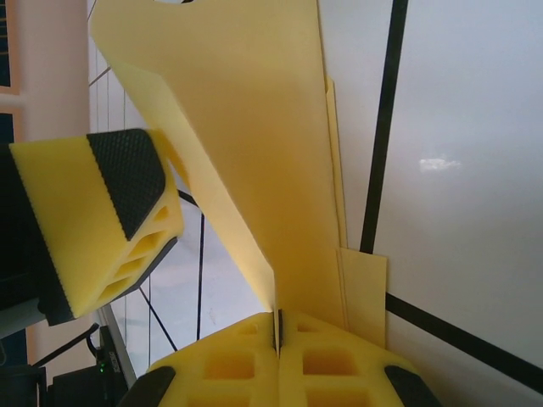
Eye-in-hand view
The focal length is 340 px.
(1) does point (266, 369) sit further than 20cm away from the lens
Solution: No
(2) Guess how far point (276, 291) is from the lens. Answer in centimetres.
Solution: 9.3cm
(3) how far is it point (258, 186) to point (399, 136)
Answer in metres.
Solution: 0.037m
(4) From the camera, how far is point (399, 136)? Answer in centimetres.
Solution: 7.2cm
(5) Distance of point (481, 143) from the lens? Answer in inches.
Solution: 2.3in
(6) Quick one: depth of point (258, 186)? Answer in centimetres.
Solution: 9.0cm
